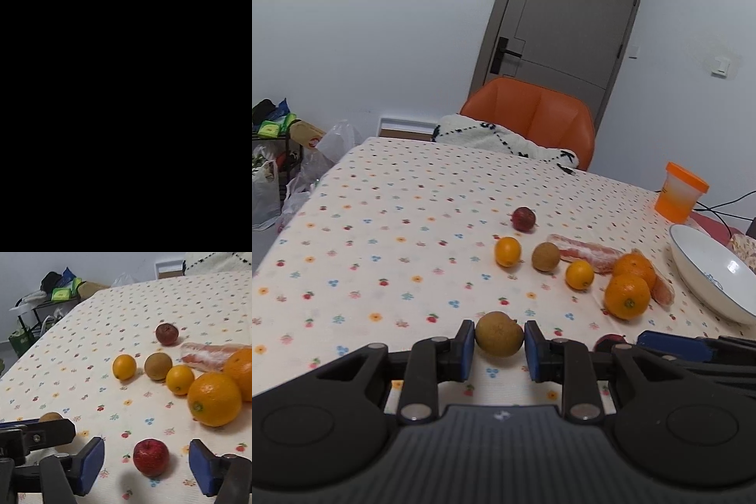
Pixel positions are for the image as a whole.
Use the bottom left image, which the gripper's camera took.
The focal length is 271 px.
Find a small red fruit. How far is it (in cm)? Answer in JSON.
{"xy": [151, 457], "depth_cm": 16.3}
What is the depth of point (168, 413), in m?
0.215
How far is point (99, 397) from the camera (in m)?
0.256
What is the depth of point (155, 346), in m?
0.310
